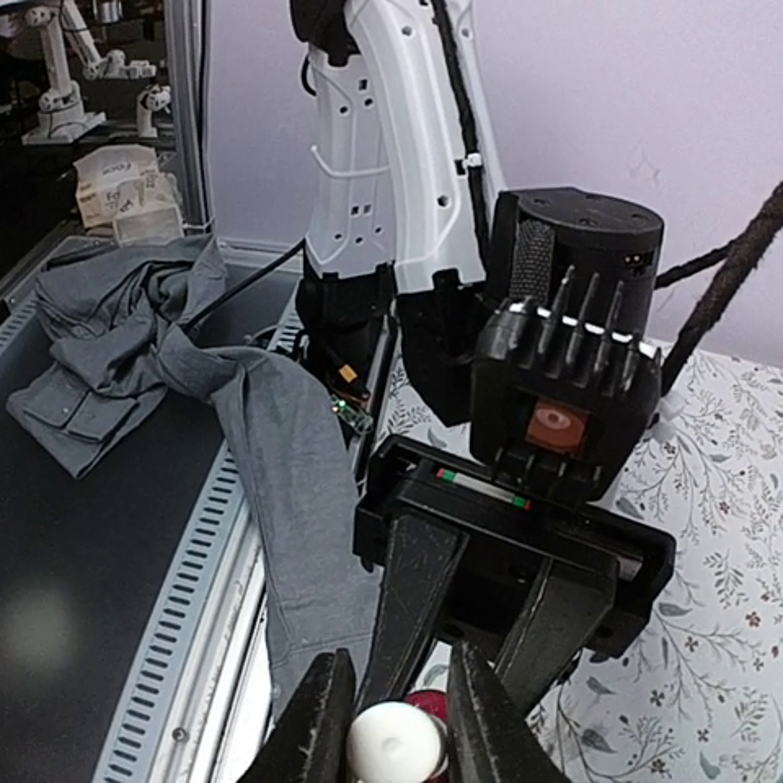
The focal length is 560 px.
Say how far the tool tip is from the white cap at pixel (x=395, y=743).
Approx. 3 centimeters.
